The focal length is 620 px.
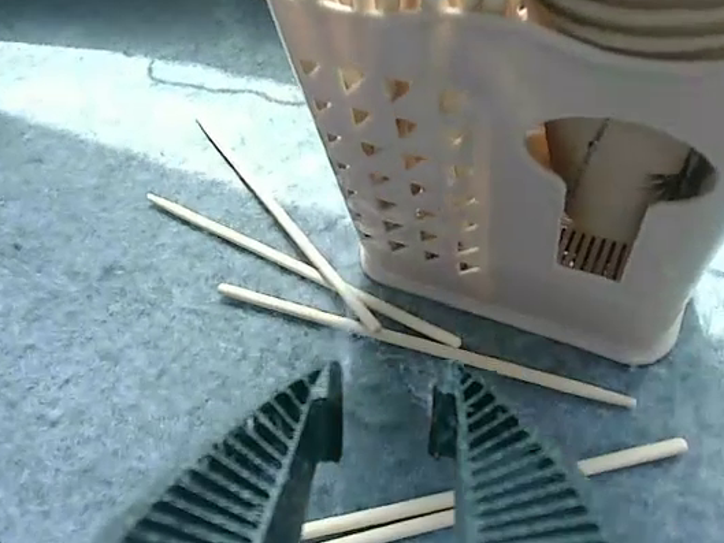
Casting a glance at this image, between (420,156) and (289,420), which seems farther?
(420,156)

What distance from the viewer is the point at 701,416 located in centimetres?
23.4

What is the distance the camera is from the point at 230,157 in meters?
0.35

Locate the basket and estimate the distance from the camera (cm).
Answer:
[502,207], 20.2 cm

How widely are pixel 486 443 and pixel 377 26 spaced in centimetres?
10.9

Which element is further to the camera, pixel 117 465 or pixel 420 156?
pixel 117 465

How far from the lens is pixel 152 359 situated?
293 millimetres

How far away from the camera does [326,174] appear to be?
0.34 meters

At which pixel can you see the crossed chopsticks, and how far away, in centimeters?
(348,290), 28.3 centimeters

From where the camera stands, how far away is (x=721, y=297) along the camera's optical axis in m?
0.26

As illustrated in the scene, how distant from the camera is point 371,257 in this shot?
0.939ft

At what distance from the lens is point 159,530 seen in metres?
0.08

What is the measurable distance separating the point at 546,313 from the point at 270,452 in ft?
0.58

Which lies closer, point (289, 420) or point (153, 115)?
point (289, 420)

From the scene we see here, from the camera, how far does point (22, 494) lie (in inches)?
10.65

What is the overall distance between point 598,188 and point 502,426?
103mm

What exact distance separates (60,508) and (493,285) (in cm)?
20.3

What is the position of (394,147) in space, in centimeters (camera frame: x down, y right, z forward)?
(-4.1, 1.1, 20.0)

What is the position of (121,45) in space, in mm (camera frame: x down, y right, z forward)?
(-156, -166, 431)
